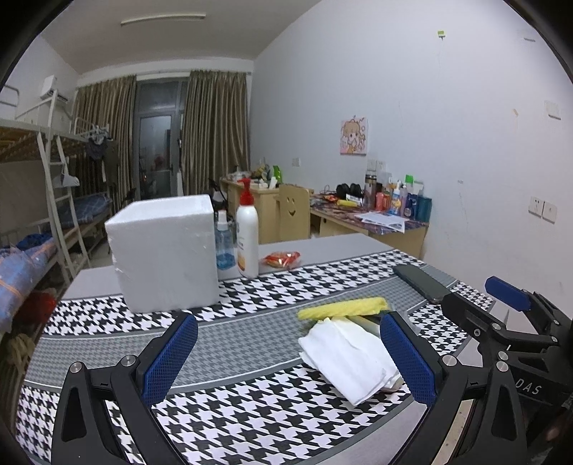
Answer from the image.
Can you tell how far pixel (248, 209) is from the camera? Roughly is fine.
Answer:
16 in.
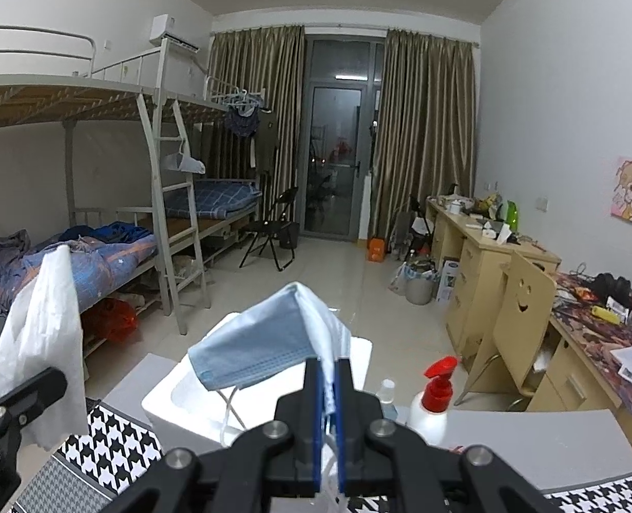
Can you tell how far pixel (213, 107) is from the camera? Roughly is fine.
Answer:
91 in.
